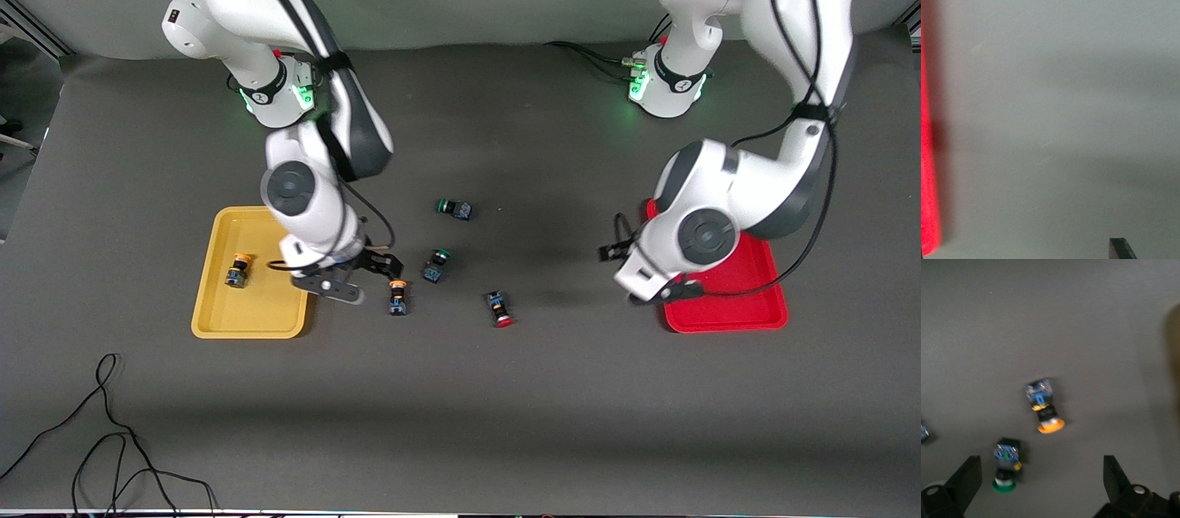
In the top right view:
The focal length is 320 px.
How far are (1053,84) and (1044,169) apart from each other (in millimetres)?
95

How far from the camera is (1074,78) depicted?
12.00 inches

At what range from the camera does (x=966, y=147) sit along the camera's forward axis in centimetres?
34.3

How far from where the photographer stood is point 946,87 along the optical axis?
31.6 cm

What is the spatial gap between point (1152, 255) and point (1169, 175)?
0.377 ft

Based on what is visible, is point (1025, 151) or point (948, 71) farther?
point (1025, 151)

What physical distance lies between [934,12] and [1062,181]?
8.26 inches

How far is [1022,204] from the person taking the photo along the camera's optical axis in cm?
37.0

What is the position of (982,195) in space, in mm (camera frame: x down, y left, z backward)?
(76, 79, -369)

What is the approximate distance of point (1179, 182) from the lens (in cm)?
34.2

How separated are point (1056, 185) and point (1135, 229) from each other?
0.353 ft

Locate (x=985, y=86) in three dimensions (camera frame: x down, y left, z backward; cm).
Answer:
(-4.2, 6.3, -31.3)

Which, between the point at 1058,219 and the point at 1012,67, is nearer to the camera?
the point at 1012,67

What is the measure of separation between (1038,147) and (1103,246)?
15.4 centimetres

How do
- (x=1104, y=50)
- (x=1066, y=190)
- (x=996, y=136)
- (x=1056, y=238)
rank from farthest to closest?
(x=1056, y=238)
(x=1066, y=190)
(x=996, y=136)
(x=1104, y=50)

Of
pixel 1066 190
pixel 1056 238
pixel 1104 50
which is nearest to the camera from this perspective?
pixel 1104 50

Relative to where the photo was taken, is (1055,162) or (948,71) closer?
(948,71)

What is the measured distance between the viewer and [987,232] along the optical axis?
0.392m

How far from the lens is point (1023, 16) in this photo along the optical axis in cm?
28.5

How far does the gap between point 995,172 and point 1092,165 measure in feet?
0.347

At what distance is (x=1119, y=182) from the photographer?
0.348 m

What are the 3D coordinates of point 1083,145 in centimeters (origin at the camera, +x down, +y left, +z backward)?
(1.6, -3.4, -33.3)

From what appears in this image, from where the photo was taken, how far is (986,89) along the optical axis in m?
0.315
